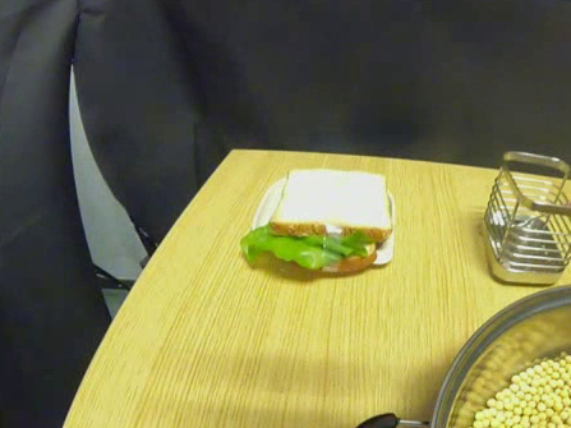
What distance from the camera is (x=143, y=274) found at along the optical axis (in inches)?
15.03

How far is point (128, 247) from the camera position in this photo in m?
0.828

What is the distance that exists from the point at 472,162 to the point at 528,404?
507 mm

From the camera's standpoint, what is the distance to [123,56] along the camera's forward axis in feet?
1.994

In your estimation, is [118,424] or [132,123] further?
[132,123]

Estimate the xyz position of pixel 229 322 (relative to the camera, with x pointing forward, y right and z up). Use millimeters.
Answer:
(322, -49, -97)

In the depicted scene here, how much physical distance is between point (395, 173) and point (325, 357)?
0.325 m

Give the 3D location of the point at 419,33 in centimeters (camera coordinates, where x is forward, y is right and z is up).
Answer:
(52.0, 17.1, 30.3)

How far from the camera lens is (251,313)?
1.077 feet

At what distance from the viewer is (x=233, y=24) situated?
0.588 meters

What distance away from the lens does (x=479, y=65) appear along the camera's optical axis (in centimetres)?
52.0

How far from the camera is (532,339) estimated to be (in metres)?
0.219

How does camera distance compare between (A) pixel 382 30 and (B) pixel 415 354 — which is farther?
(A) pixel 382 30

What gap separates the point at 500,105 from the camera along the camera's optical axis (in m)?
0.546

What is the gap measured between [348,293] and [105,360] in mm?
219

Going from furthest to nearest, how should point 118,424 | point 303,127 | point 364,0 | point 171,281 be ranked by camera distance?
point 303,127, point 364,0, point 171,281, point 118,424

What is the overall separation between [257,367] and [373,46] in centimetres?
51.1

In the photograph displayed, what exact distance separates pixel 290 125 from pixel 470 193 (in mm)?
336

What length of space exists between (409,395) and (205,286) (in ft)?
0.672

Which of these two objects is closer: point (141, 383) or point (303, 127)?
point (141, 383)

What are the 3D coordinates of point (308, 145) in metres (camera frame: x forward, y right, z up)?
(0.696, 0.035, 0.134)

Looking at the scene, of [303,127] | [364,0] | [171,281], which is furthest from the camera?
[303,127]

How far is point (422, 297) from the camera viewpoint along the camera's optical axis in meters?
0.329
